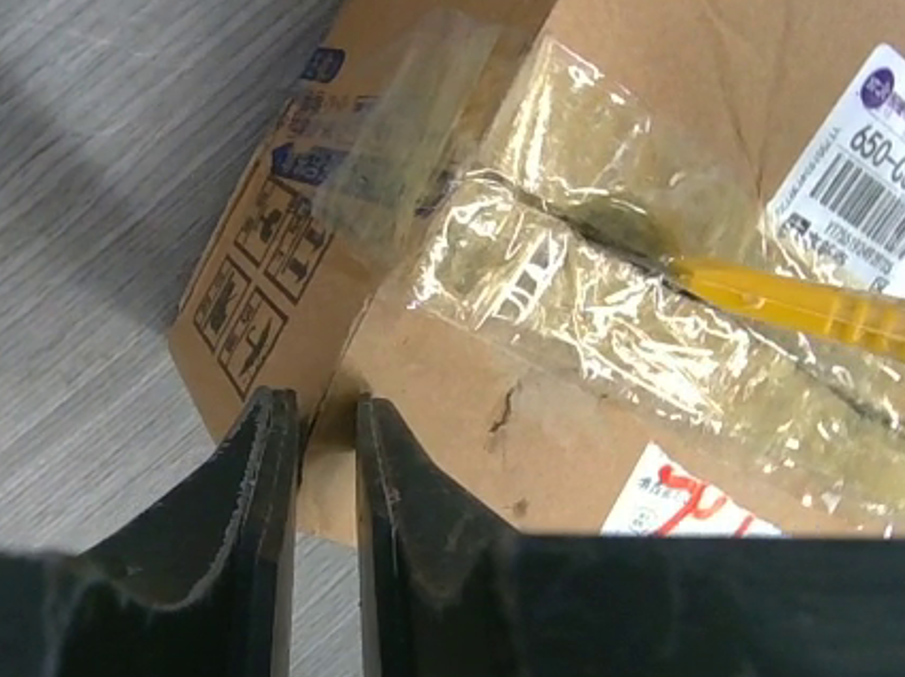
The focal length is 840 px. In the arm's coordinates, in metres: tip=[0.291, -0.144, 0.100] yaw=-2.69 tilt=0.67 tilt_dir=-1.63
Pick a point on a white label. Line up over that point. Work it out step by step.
White label: pixel (899, 192)
Where the gripper would land: (283, 364)
Error right in the picture ≈ 0.133 m
Error up in the picture ≈ 0.032 m
Picture right, in the arm's axes = (cos(yaw), sin(yaw)) = (cos(-2.69), sin(-2.69)) = (-0.900, -0.436)
Picture up, in the arm's axes = (-sin(yaw), cos(yaw)) = (0.436, -0.900)
Move = error right × picture right + error up × picture up = 0.133 × (-0.900, -0.436) + 0.032 × (0.436, -0.900) = (-0.106, -0.087) m
Goal = tip + move = (0.291, -0.144) + (-0.106, -0.087) = (0.185, -0.231) m
Length of the move = √((-0.106)² + (-0.087)²) = 0.137 m
Lined up before moving (within 0.02 m)? 0.137 ≥ 0.02, so no
